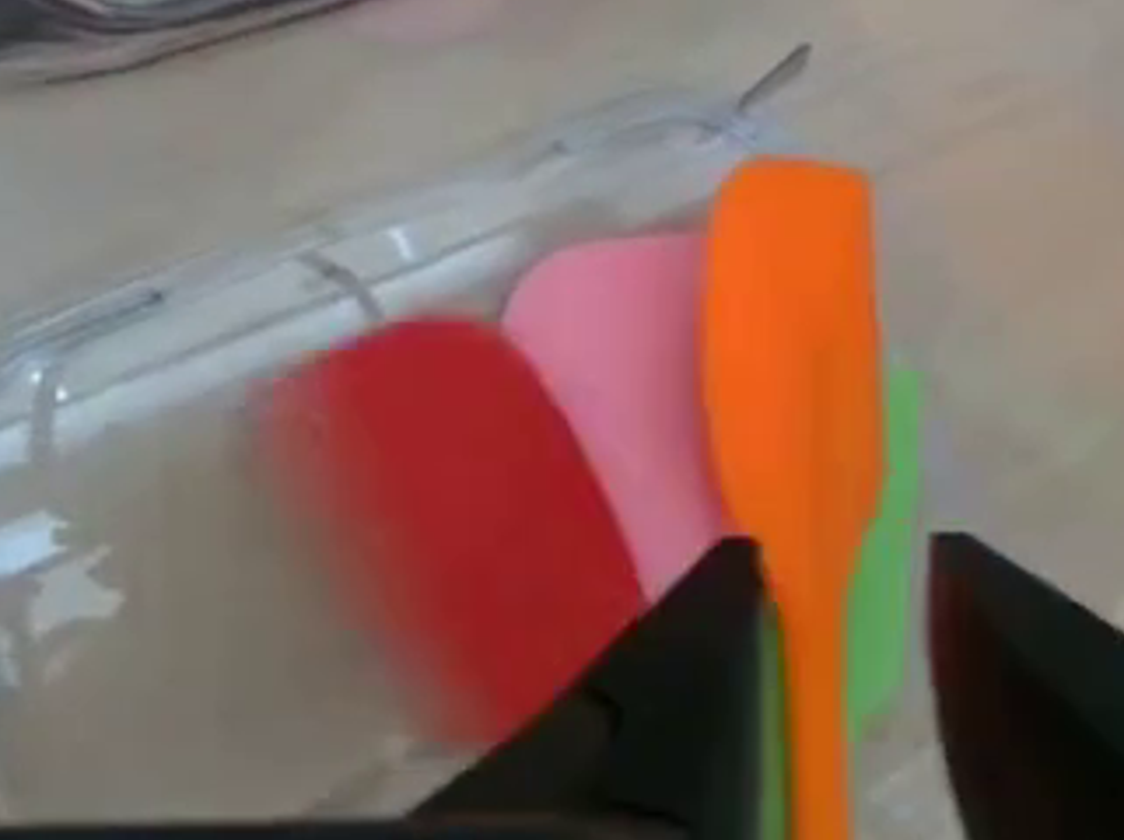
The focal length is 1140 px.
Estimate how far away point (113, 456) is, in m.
0.15
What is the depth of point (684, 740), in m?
0.07
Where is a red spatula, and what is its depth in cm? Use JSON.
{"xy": [442, 491], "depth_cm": 16.4}
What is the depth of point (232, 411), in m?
0.15
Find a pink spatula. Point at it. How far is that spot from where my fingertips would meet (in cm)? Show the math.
Where the fingertips would meet: at (835, 574), depth: about 11.0 cm
Pink spatula: at (621, 400), depth: about 16.7 cm
Forward = object depth - fingertip depth = 16.7 - 11.0 = 5.7 cm
Right of the fingertips: about -2.6 cm
Down from the fingertips: about -1.5 cm
Straight-line distance = sqrt(forward^2 + right^2 + down^2) = sqrt(5.7^2 + (-2.6)^2 + (-1.5)^2) = 6.4 cm
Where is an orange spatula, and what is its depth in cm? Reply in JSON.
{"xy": [793, 435], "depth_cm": 14.9}
